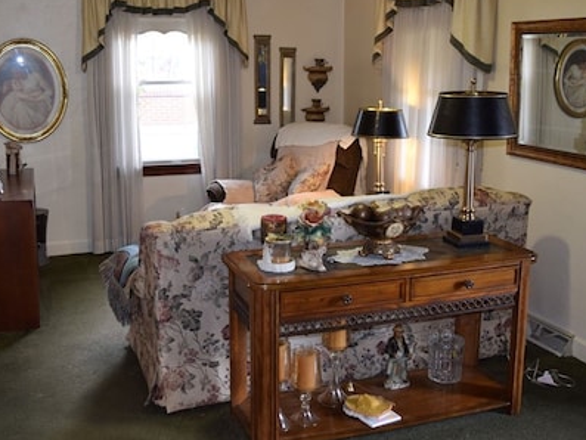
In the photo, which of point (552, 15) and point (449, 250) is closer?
point (449, 250)

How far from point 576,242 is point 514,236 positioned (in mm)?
475

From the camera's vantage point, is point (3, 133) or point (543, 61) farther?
point (3, 133)

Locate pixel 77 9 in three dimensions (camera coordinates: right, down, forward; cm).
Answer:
(-170, -166, 562)

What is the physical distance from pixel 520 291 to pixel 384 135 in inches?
67.6

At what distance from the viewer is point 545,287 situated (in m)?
4.20

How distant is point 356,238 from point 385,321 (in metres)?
0.54

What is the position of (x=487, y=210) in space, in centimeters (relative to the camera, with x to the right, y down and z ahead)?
(96, -5, 358)

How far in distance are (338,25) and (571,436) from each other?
424 cm

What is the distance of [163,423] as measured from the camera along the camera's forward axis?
3.25 m

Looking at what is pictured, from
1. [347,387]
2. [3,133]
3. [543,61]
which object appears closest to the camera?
[347,387]

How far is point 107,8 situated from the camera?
218 inches

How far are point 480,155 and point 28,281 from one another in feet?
9.51

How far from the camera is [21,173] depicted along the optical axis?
519 cm

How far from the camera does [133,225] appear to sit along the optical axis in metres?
6.01

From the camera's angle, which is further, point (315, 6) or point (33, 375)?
point (315, 6)

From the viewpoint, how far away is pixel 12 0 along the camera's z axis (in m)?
5.47

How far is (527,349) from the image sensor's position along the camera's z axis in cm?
409

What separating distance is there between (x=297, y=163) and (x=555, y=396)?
9.06ft

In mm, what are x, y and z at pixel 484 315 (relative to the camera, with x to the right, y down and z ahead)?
(1002, 496, 3810)

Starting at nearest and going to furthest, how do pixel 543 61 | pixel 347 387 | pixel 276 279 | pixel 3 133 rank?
pixel 276 279 → pixel 347 387 → pixel 543 61 → pixel 3 133

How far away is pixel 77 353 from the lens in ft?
13.1

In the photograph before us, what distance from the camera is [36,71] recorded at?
562 cm
